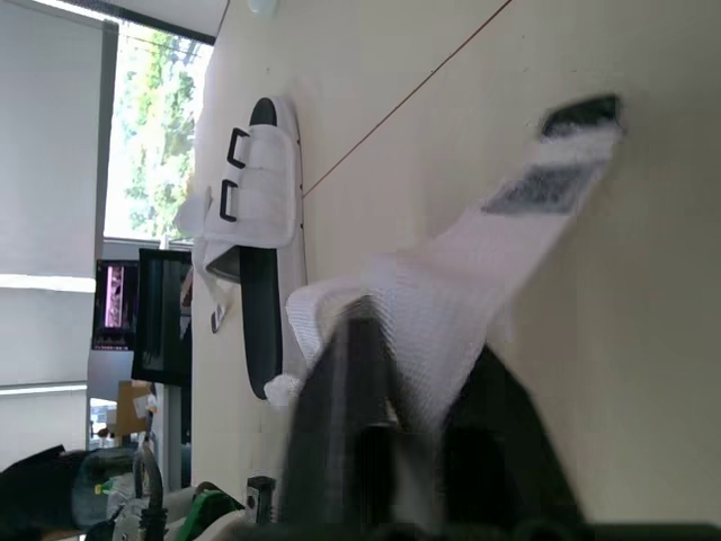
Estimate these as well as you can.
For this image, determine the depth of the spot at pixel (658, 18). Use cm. 11.9cm
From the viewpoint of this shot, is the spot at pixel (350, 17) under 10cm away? no
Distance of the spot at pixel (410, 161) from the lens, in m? 0.219m
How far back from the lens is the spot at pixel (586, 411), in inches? 5.3in
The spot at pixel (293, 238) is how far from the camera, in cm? 34.2cm
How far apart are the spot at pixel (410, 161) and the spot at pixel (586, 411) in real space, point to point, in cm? 13.8cm
